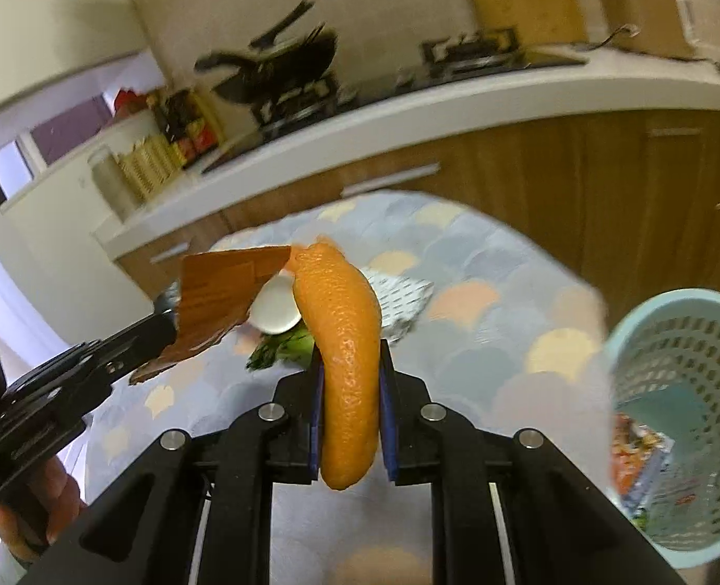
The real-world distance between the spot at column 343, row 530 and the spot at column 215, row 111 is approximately 115.7 cm.
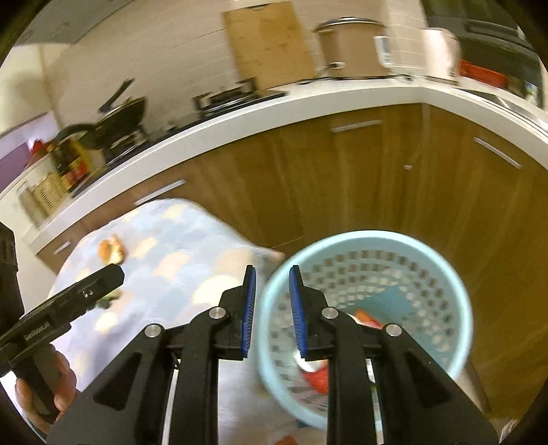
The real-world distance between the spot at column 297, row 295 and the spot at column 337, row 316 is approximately 2.3 cm.
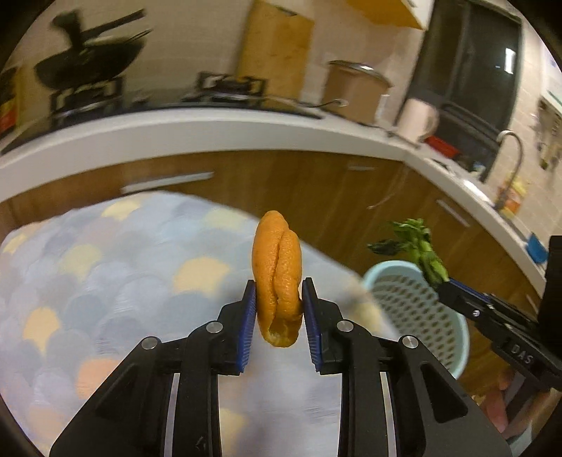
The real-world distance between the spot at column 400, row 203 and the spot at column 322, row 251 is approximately 35.3 cm.
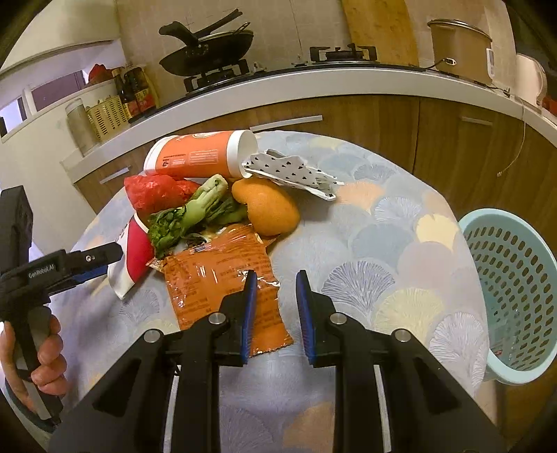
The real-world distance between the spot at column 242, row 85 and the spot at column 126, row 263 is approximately 34.1 cm.
